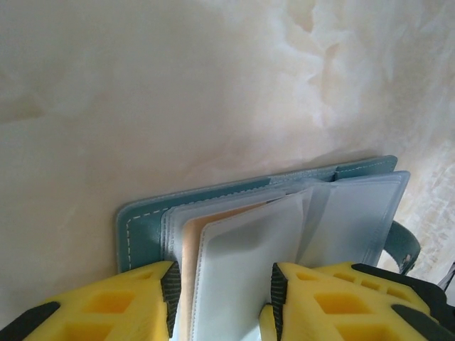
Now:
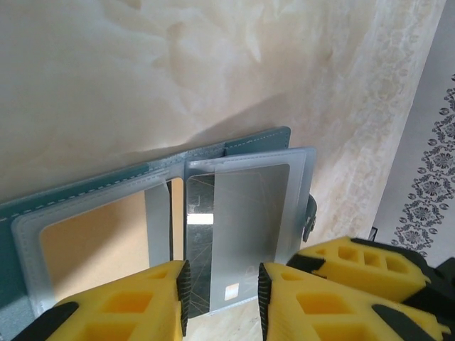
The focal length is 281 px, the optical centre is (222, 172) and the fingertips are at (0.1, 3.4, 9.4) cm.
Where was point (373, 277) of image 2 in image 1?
out of view
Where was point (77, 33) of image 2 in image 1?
[263, 54]
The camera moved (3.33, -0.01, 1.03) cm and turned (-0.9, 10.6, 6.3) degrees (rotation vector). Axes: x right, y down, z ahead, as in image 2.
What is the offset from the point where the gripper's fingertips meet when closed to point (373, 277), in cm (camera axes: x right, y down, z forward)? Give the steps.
Match in image 1: out of view, so can't triangulate
Estimated depth ≈ 14.0 cm
Right of the camera = (x - centre x) · depth / focal length = (373 - 222) · 14.0 / 281 = 7.5 cm
Down from the camera = (y - centre y) · depth / focal length = (277 - 172) · 14.0 / 281 = 5.2 cm
From the fingertips = (right, down, depth) - fingertips = (7.5, 5.2, 14.0) - (0.1, 3.4, 9.4) = (7.4, 1.8, 4.6) cm
Would closing now pinch that exact spot? no
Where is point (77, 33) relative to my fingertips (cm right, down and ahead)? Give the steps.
Match in image 1: (263, 54)
Lens distortion: small
With the camera's turn undone = (263, 54) rotated by (0.9, -10.6, -6.3) degrees = (197, 48)
Disparity in x = 197 - 77 = 120 px
Pixels from centre = 197 - 222 = -25 px
Depth = (focal length · move right - pixels from centre · move ahead) / disparity = (281 · 3.33 - (-25) · 1.03) / 120 = (935.73 - (-25.75)) / 120 = 961.48 / 120 = 8.0 cm
Right of the camera = (x - centre x) · depth / focal length = (77 - 222) · 8.0 / 281 = -4.1 cm
Down from the camera = (y - centre y) · depth / focal length = (33 - 172) · 8.0 / 281 = -4.0 cm
From the fingertips = (right, down, depth) - fingertips = (-4.1, -4.0, 8.0) - (0.1, 3.4, 9.4) = (-4.2, -7.4, -1.4) cm
Would closing now pinch that exact spot? no
